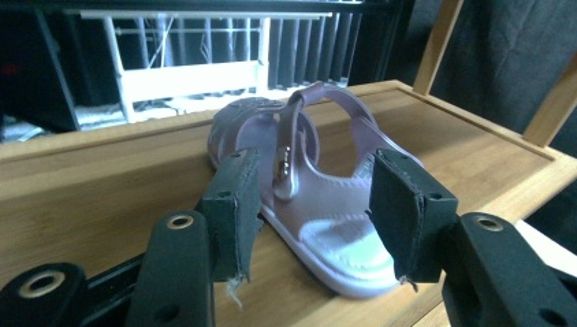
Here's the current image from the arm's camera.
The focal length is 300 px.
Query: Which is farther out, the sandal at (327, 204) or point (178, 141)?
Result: Point (178, 141)
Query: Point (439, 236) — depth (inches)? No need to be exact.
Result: 3 in
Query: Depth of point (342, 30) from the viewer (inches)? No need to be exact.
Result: 91 in
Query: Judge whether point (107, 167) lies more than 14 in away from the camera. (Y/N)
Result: N
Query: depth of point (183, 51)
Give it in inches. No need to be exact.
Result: 79 in
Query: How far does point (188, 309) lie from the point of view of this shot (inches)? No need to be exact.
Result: 2 in
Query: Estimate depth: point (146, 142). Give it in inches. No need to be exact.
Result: 9 in
